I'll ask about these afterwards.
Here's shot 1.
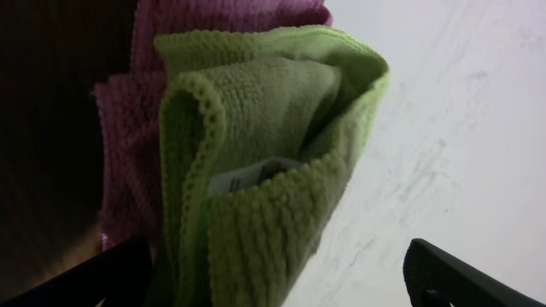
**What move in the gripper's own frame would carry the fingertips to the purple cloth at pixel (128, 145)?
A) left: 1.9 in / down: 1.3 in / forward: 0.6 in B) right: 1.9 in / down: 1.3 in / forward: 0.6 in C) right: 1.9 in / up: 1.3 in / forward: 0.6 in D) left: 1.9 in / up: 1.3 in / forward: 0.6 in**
D

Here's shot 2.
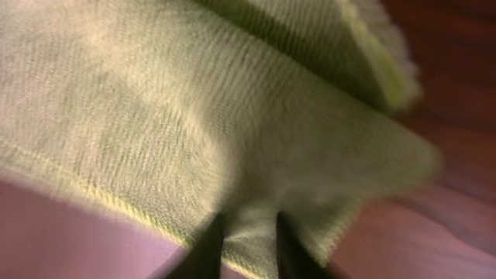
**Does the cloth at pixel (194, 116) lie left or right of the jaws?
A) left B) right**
A

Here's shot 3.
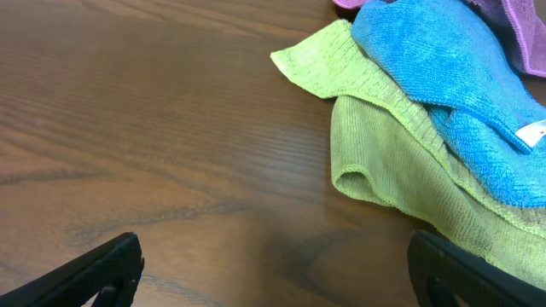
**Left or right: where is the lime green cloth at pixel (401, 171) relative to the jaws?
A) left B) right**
B

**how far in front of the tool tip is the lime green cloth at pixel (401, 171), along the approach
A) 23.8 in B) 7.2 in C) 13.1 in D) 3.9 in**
D

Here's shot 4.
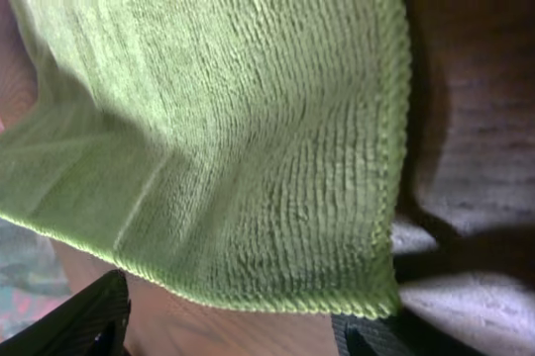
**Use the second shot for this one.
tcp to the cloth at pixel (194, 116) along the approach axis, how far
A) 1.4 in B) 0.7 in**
B

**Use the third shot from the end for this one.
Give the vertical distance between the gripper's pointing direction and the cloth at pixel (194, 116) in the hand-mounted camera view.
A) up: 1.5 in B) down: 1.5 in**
A

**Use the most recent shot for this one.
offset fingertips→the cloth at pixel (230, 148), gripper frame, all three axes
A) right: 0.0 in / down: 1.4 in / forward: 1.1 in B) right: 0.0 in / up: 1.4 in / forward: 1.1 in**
B

